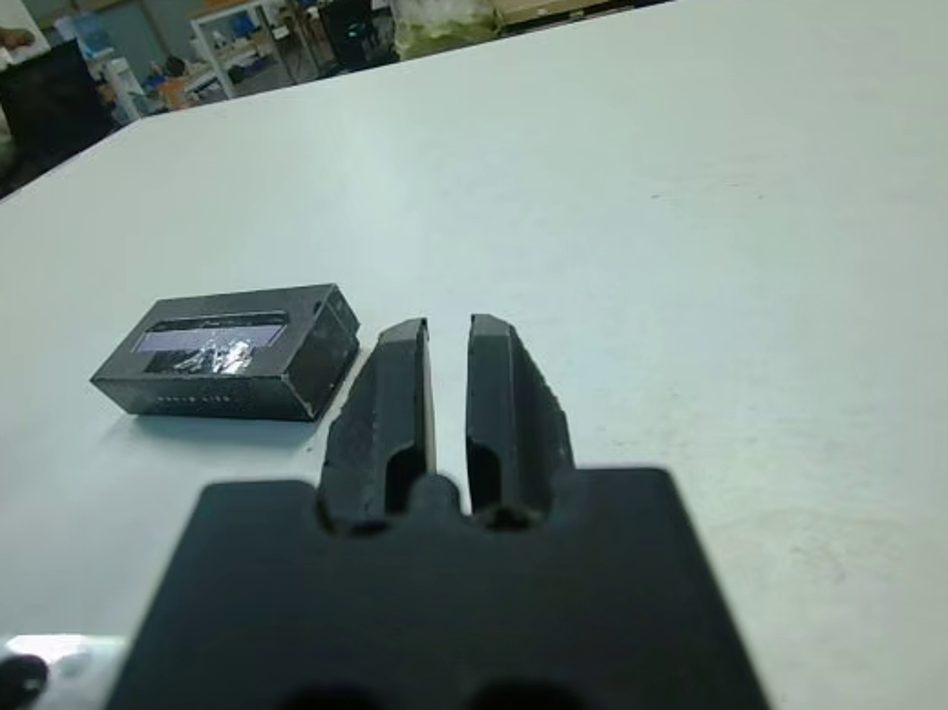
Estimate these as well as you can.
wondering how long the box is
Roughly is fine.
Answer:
12 cm
